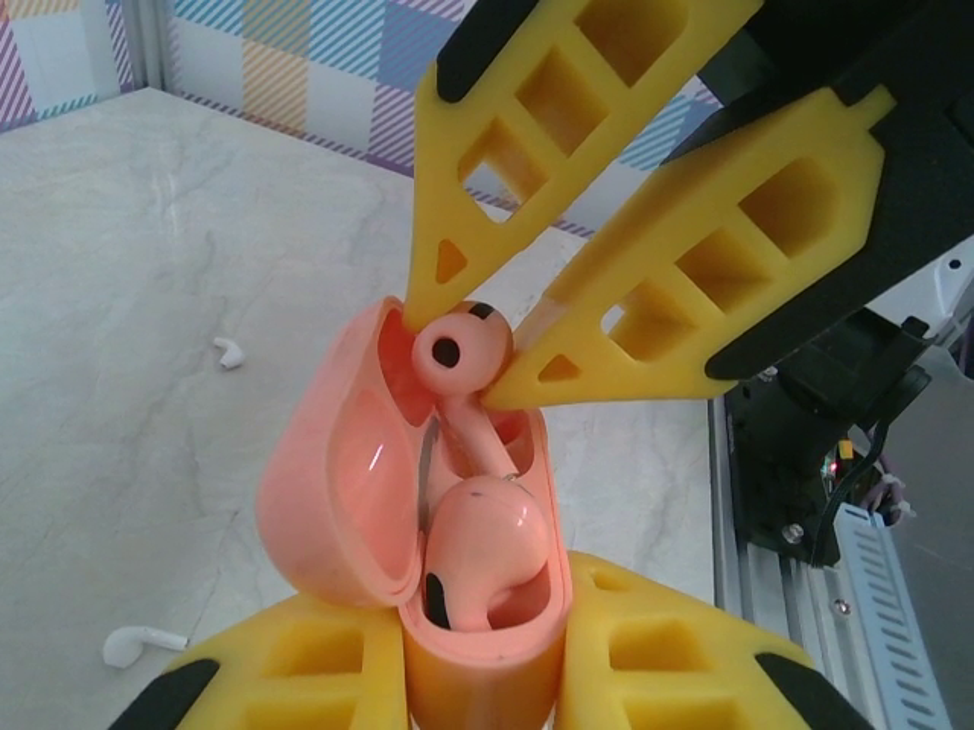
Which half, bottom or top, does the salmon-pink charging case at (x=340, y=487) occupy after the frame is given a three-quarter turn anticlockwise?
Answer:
top
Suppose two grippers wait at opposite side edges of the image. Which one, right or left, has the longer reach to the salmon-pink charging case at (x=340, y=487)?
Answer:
right
